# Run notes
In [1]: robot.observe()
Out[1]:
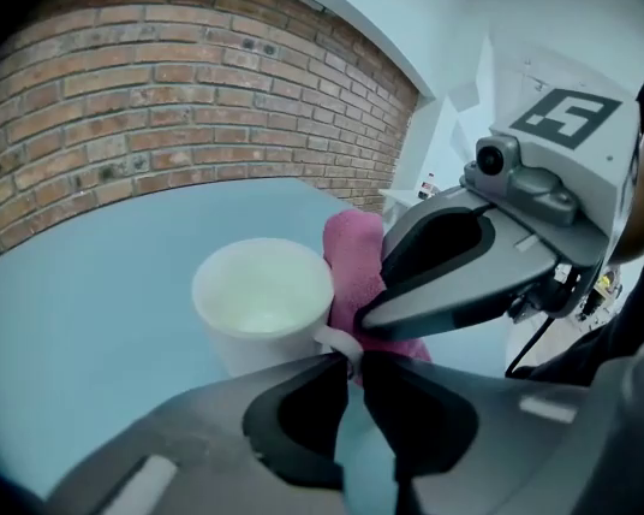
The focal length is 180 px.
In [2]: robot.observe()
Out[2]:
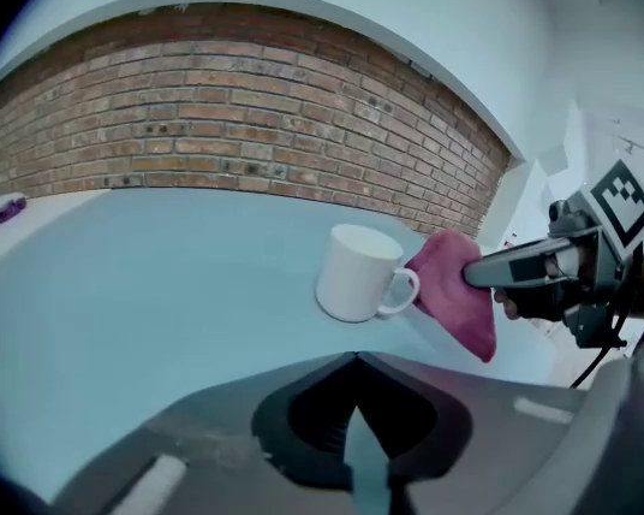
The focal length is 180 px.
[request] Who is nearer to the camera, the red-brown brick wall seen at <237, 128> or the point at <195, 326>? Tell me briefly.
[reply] Looks like the point at <195, 326>.
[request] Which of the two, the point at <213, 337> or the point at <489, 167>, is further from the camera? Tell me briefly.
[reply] the point at <489, 167>
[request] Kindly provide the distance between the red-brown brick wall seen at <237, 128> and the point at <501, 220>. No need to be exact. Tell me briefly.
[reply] I'd say 153 cm.
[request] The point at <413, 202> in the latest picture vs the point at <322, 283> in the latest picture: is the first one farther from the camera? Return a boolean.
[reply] true
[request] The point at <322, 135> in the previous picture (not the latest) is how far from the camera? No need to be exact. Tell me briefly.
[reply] It's roughly 68 cm from the lens.
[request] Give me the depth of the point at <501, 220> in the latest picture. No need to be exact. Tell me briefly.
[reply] Somewhere near 86 cm.
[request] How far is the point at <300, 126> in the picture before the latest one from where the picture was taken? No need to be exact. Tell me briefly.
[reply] It's 60 cm away.
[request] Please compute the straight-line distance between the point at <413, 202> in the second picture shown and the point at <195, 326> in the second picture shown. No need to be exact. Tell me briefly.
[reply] approx 93 cm
